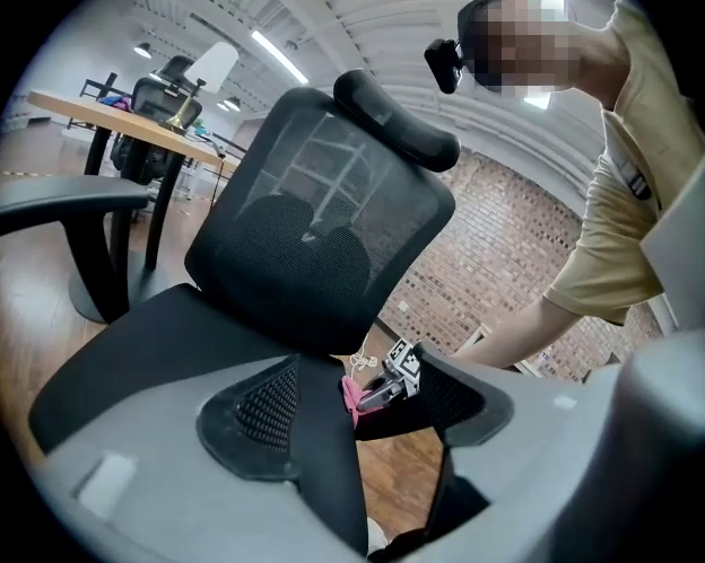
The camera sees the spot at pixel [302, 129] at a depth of 28 cm.
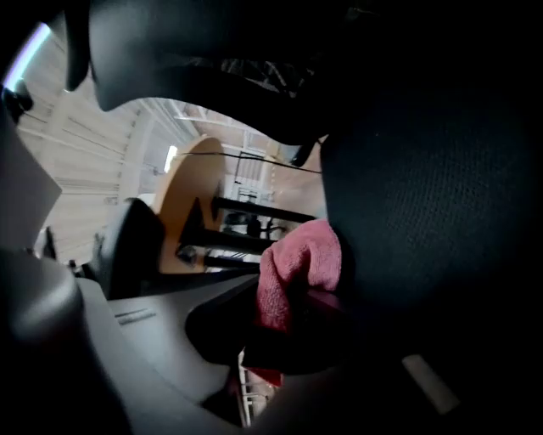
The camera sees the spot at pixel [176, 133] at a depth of 250 cm.
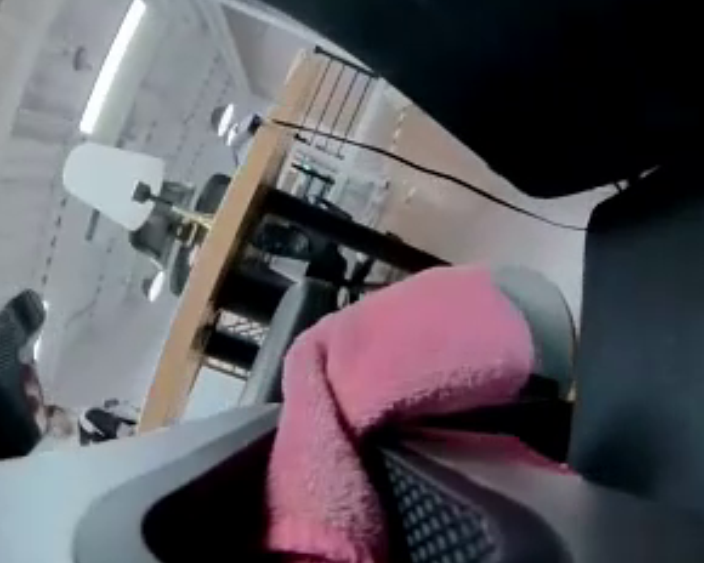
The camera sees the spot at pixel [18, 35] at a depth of 144 cm.
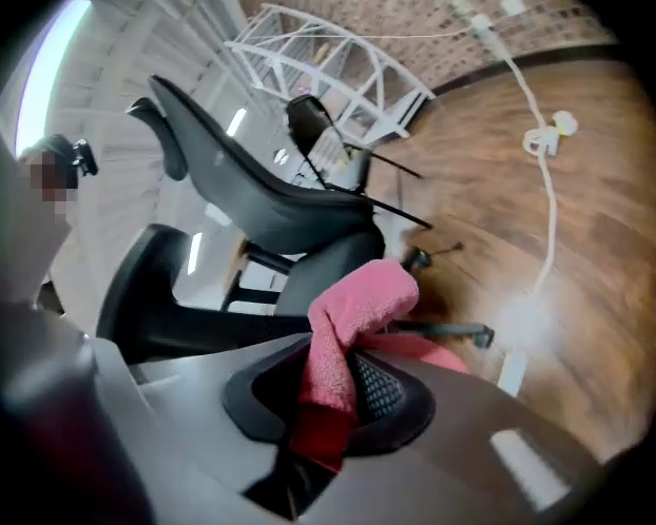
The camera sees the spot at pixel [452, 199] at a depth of 57 cm.
